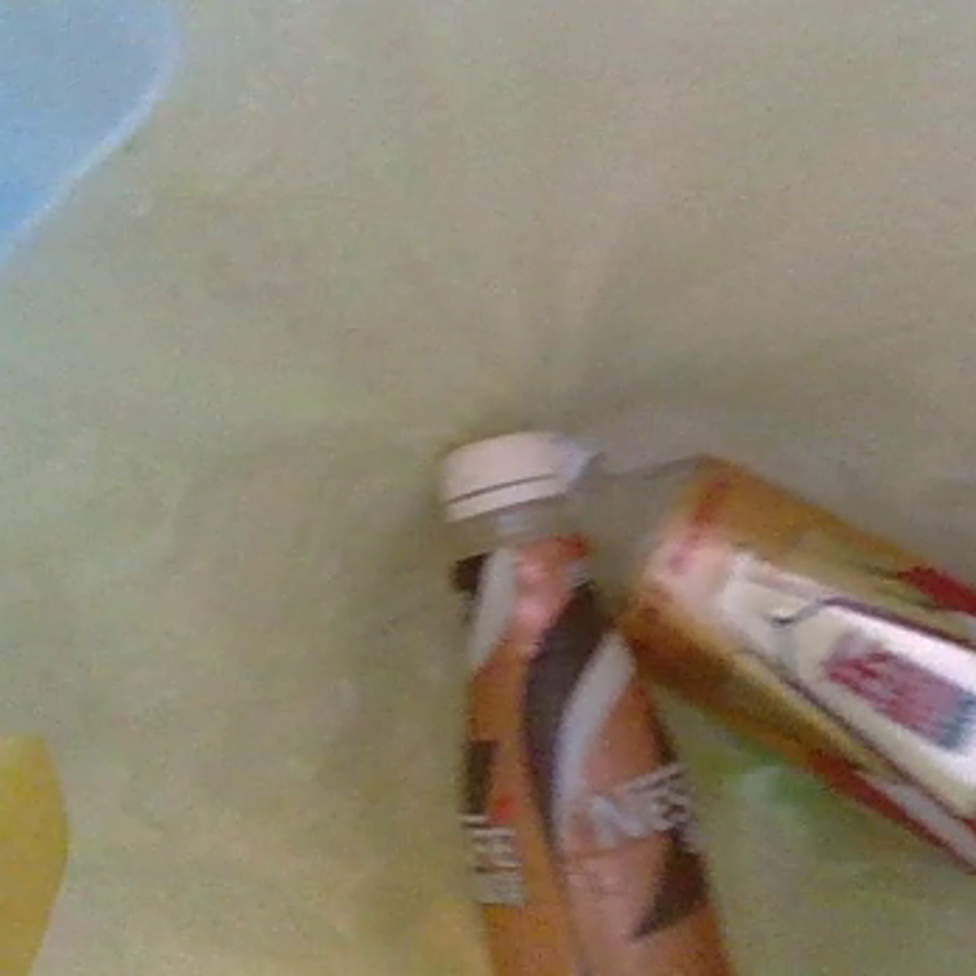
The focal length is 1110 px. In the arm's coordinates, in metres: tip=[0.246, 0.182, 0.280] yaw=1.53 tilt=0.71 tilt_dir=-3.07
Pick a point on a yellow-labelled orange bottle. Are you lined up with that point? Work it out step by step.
Yellow-labelled orange bottle: pixel (576, 797)
Spot straight below the gripper: (626, 700)
Gap right in the picture ≈ -0.012 m
Gap up in the picture ≈ -0.023 m
Picture right, in the arm's axes = (cos(yaw), sin(yaw)) = (cos(1.53), sin(1.53)) = (0.041, 0.999)
Picture up, in the arm's axes = (-sin(yaw), cos(yaw)) = (-0.999, 0.041)
Move = gap right × picture right + gap up × picture up = -0.012 × (0.041, 0.999) + (-0.023) × (-0.999, 0.041) = (0.022, -0.013) m
Target = tip + move = (0.246, 0.182) + (0.022, -0.013) = (0.268, 0.169) m
Length of the move = √(0.022² + (-0.013)²) = 0.026 m
Lined up (within 0.02 m)? 0.026 ≥ 0.02, so no
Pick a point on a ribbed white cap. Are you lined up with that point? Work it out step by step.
Ribbed white cap: pixel (509, 469)
Spot straight below the gripper: (626, 700)
Gap right in the picture ≈ -0.032 m
Gap up in the picture ≈ 0.064 m
Picture right, in the arm's axes = (cos(yaw), sin(yaw)) = (cos(1.53), sin(1.53)) = (0.041, 0.999)
Picture up, in the arm's axes = (-sin(yaw), cos(yaw)) = (-0.999, 0.041)
Move = gap right × picture right + gap up × picture up = -0.032 × (0.041, 0.999) + 0.064 × (-0.999, 0.041) = (-0.065, -0.029) m
Target = tip + move = (0.246, 0.182) + (-0.065, -0.029) = (0.181, 0.153) m
Length of the move = √((-0.065)² + (-0.029)²) = 0.071 m
Lined up (within 0.02 m)? 0.071 ≥ 0.02, so no
